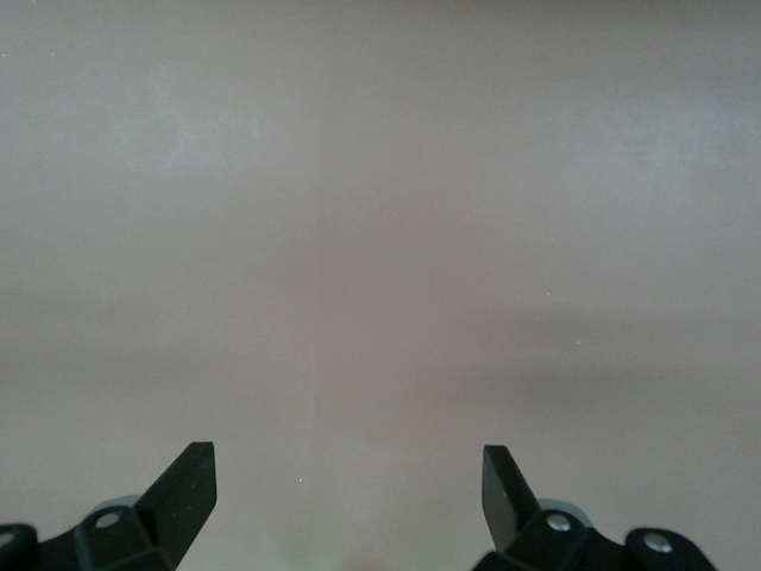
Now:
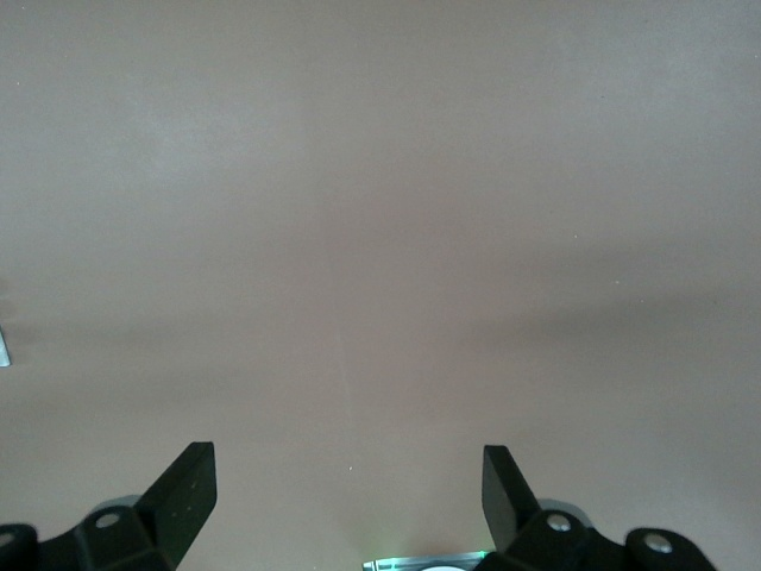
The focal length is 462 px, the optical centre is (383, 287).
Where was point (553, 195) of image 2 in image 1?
[534, 253]
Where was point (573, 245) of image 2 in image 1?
[545, 302]
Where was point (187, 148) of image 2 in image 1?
[204, 145]
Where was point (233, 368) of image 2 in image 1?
[205, 363]
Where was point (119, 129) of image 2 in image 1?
[142, 115]
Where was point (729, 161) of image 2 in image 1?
[690, 252]
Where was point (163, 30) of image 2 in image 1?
[205, 35]
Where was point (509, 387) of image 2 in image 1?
[466, 424]
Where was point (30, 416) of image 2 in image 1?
out of view
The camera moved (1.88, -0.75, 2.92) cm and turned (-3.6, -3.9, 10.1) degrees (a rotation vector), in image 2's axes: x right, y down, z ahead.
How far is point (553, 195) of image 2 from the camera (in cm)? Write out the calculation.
In image 1: (534, 253)
Lens distortion: small
Without the rotation = (534, 253) rotated by (3.6, 3.9, -10.1) degrees = (560, 193)
Parallax in x = 560 − 553 = 7 px, too small to triangulate
Depth by eye ≈ 54.3 cm
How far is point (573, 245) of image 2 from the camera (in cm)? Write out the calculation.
In image 1: (545, 302)
Lens distortion: small
Without the rotation = (545, 302) rotated by (3.6, 3.9, -10.1) degrees = (579, 241)
Parallax in x = 579 − 573 = 6 px, too small to triangulate
Depth by eye ≈ 55.6 cm
